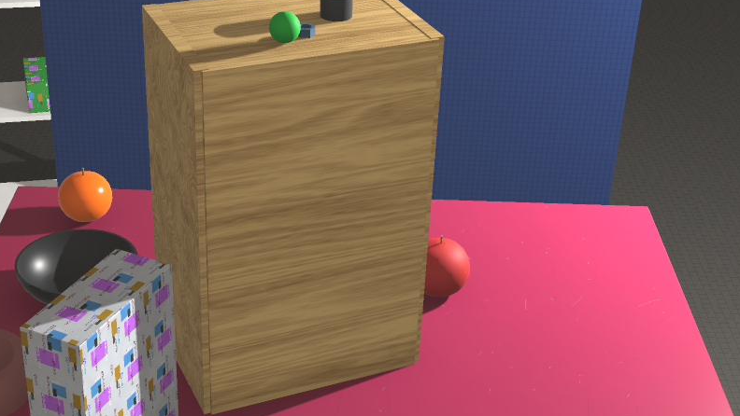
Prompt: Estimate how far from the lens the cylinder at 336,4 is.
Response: 118.6cm

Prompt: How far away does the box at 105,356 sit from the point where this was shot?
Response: 109.0cm

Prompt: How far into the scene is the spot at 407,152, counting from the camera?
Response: 121.6cm

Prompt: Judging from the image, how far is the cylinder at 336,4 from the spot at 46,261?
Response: 52.5cm

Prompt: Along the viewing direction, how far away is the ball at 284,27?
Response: 112.3cm

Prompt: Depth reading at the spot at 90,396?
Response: 108.3cm

